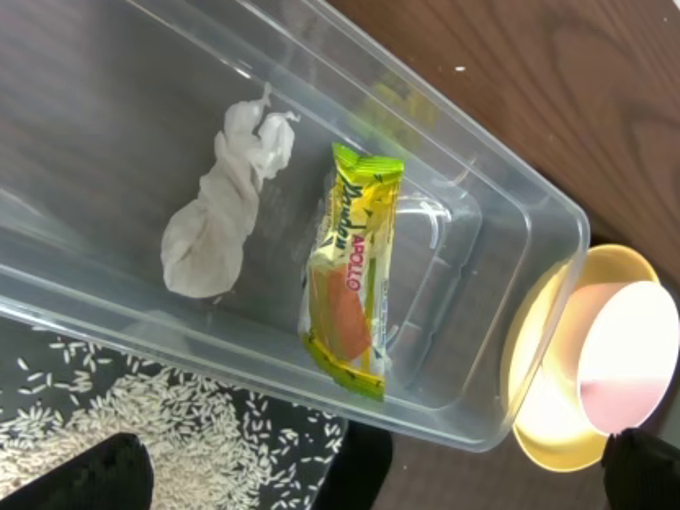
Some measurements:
my fingertips and the white tissue @ column 211, row 224, less than 75mm apart? Write 1 for yes and 0 for no.
=> 0
